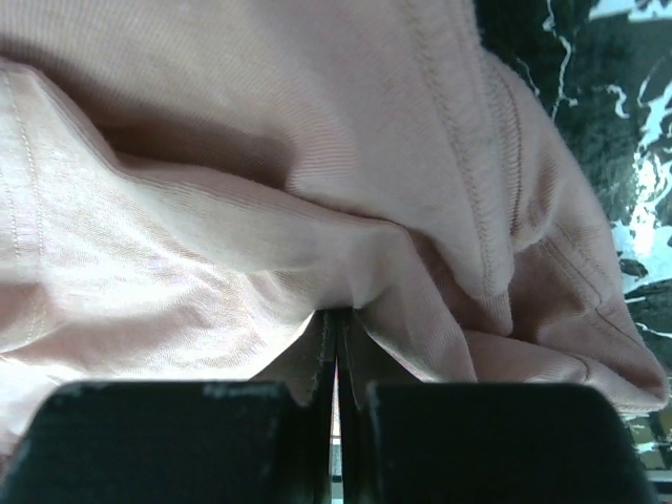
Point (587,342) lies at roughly 12.3 cm from the camera.
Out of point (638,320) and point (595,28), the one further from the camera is point (638,320).
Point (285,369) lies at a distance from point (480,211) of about 5.6 cm.
